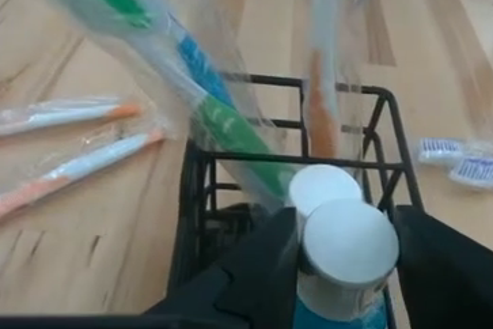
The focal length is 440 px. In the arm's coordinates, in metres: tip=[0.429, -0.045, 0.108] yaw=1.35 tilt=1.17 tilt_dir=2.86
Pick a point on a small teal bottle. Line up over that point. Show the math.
Small teal bottle: at (351, 249)
Going straight down, the gripper lands at: (350, 223)
Offset right in the image ≈ -0.002 m
Offset up in the image ≈ -0.012 m
Image right, in the arm's axes = (cos(yaw), sin(yaw)) = (cos(1.35), sin(1.35)) = (0.219, 0.976)
Image up, in the arm's axes = (-sin(yaw), cos(yaw)) = (-0.976, 0.219)
Move = offset right × image right + offset up × image up = -0.002 × (0.219, 0.976) + (-0.012) × (-0.976, 0.219) = (0.011, -0.005) m
New position = tip + move = (0.429, -0.045) + (0.011, -0.005) = (0.440, -0.050) m
Length of the move = √(0.011² + (-0.005)²) = 0.012 m
Lined up before moving (within 0.02 m)? 0.012 < 0.02, so yes
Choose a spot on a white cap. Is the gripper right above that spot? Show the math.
White cap: at (323, 184)
Going straight down, the gripper lands at: (350, 223)
Offset right in the image ≈ -0.007 m
Offset up in the image ≈ 0.010 m
Image right, in the arm's axes = (cos(yaw), sin(yaw)) = (cos(1.35), sin(1.35)) = (0.219, 0.976)
Image up, in the arm's axes = (-sin(yaw), cos(yaw)) = (-0.976, 0.219)
Move = offset right × image right + offset up × image up = -0.007 × (0.219, 0.976) + 0.010 × (-0.976, 0.219) = (-0.011, -0.005) m
New position = tip + move = (0.429, -0.045) + (-0.011, -0.005) = (0.418, -0.050) m
Length of the move = √((-0.011)² + (-0.005)²) = 0.012 m
Lined up (within 0.02 m)? 0.012 < 0.02, so yes
